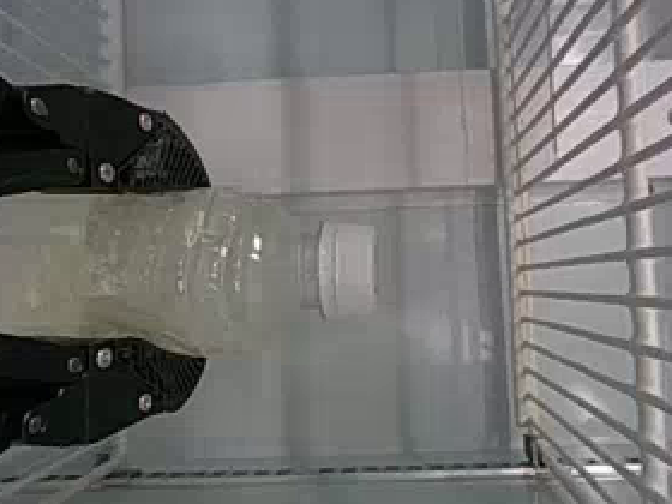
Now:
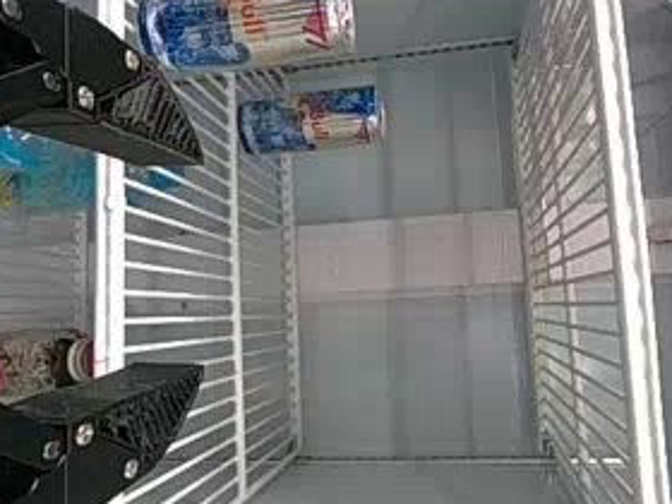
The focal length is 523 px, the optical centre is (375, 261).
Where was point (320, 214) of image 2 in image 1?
[170, 72]
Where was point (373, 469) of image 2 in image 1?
[239, 494]
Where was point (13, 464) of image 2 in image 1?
on the gripper
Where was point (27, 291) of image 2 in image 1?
out of view
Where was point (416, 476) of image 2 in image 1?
out of view
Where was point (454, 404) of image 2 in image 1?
[383, 380]
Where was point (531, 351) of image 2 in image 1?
[507, 296]
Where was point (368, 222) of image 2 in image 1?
[248, 82]
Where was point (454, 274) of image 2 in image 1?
[388, 172]
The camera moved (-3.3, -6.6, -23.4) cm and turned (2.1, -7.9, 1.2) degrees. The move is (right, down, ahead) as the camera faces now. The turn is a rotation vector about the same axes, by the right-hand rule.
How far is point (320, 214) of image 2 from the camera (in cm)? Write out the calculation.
In image 1: (170, 72)
Lens distortion: small
Corrected for the turn = (170, 72) rotated by (-2.1, 7.9, -1.2) degrees = (248, 104)
Disparity in y = 104 − 214 = -110 px
Pixels from centre = 104 − 261 = -157 px
Depth = (focal length × move down − pixels from centre × move ahead) ÷ disparity = (523 × (-6.6) − (-157) × (-23.4)) ÷ (-110) = (-3451.8 − 3673.8) ÷ (-110) = -7125.6 ÷ (-110) = 64.8 cm
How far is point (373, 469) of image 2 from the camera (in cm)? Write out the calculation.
In image 1: (239, 494)
Lens distortion: small
Corrected for the turn = (239, 494) rotated by (-2.1, 7.9, -1.2) degrees = (317, 513)
Disparity in x = 317 − 373 = -56 px
Pixels from centre = 317 − 375 = -58 px
Depth = (focal length × move right − pixels from centre × move ahead) ÷ disparity = (523 × (-3.3) − (-58) × (-23.4)) ÷ (-56) = (-1725.9 − 1357.2) ÷ (-56) = -3083.1 ÷ (-56) = 55.1 cm
